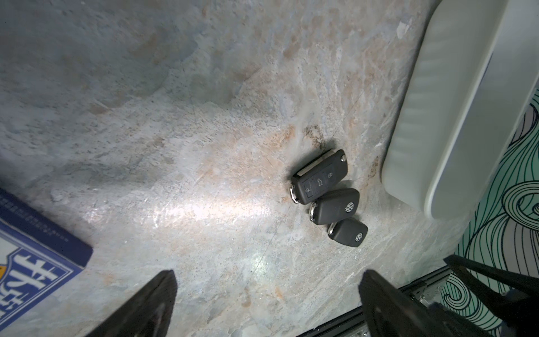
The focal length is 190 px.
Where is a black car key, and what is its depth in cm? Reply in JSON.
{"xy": [313, 180], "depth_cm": 17.7}
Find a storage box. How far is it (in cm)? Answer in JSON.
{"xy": [43, 255], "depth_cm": 10.0}
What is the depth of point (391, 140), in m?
0.24
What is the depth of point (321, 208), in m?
0.20
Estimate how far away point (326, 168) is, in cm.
18.0
